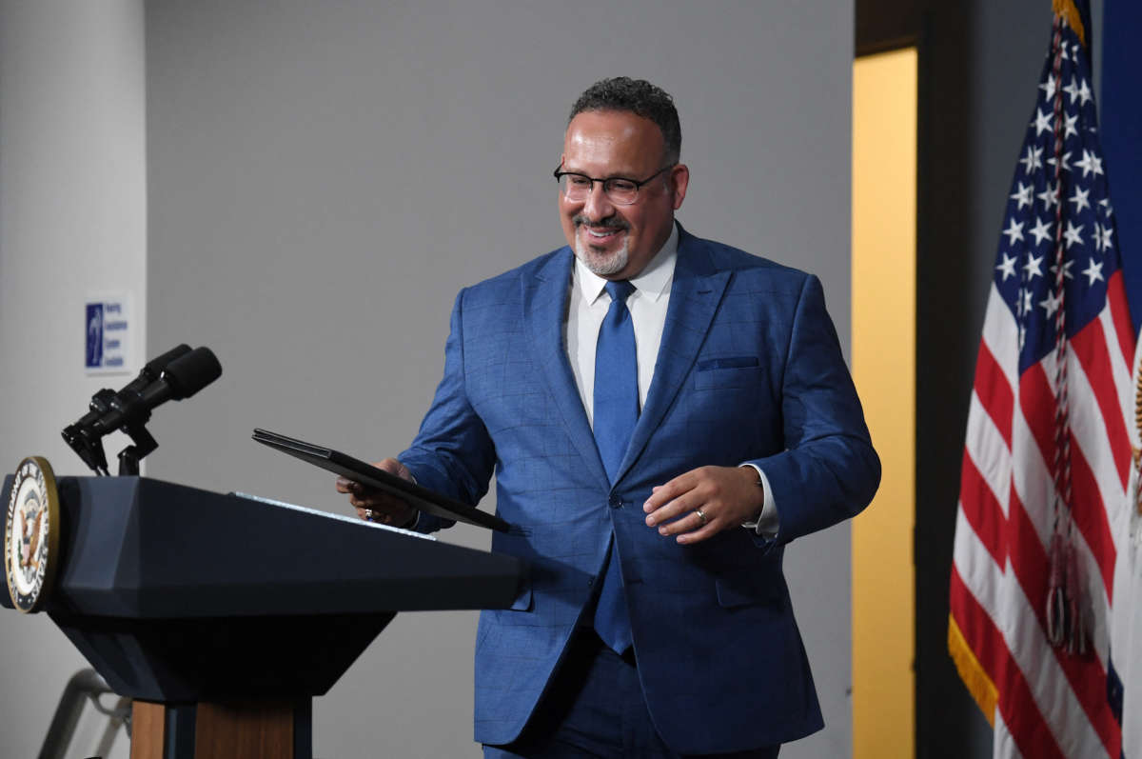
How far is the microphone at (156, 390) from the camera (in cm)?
395.5
